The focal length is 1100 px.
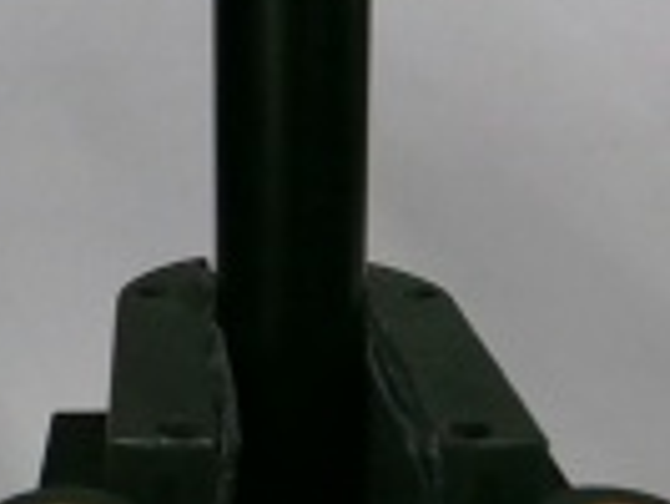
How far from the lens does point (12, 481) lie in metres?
0.184

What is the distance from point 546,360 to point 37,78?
13.3 cm

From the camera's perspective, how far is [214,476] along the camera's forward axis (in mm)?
71

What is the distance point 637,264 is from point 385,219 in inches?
2.13

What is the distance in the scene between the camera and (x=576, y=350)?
0.741 ft

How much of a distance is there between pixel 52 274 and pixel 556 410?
0.333ft

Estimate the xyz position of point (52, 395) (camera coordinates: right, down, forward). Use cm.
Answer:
(-5.2, 2.7, 19.7)

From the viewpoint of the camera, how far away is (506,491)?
74 mm

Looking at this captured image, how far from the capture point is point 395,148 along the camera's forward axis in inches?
10.16

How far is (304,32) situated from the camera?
8.0 cm

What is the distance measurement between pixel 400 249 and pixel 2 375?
8.8 cm

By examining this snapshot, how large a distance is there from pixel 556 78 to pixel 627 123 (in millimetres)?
21

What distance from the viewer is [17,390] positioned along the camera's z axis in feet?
0.644

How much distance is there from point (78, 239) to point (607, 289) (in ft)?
0.364

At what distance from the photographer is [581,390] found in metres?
0.219

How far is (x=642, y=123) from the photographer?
0.913 feet

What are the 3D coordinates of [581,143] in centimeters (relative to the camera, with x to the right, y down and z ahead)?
(5.7, -2.5, 27.0)

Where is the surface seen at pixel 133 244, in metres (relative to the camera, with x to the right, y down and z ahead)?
(-0.042, -0.002, 0.225)
